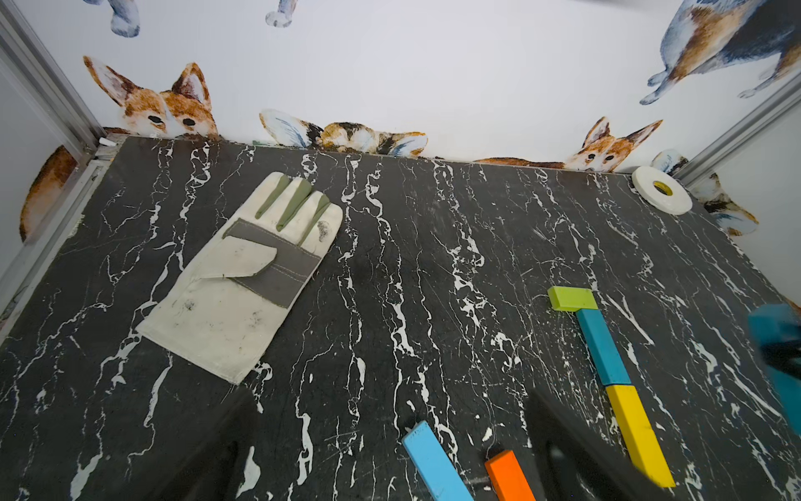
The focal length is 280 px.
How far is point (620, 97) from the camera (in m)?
0.497
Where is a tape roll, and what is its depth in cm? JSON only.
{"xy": [657, 186], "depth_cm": 60.3}
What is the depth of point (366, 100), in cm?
45.6
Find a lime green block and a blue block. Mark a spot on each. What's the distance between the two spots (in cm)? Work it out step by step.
Lime green block: pixel (568, 298), depth: about 39.3 cm
Blue block: pixel (429, 458), depth: about 26.4 cm
Difference across the image: about 24.3 cm
Depth difference = 39.3 - 26.4 = 12.9 cm
Total distance = sqrt(difference across the image^2 + depth difference^2) = sqrt(24.3^2 + 12.9^2) = 27.5 cm
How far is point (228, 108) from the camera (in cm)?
44.1
